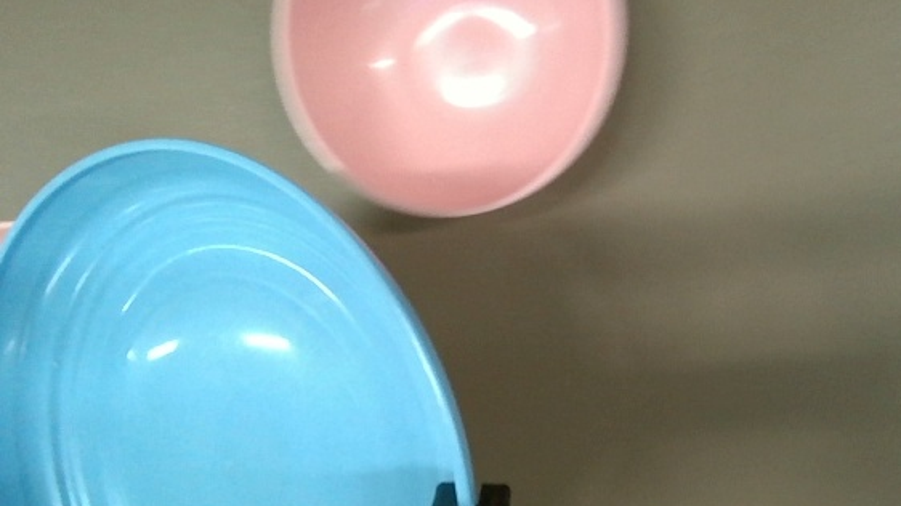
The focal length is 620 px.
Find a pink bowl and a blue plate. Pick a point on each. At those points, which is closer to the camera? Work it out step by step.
Pink bowl: pixel (451, 42), depth ≈ 27.8 cm
Blue plate: pixel (230, 410), depth ≈ 17.9 cm
Depths: 17.9 < 27.8
Closer to the camera: blue plate
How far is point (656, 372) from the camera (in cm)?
30.5
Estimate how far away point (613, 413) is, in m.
0.312
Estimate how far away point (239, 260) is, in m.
0.171
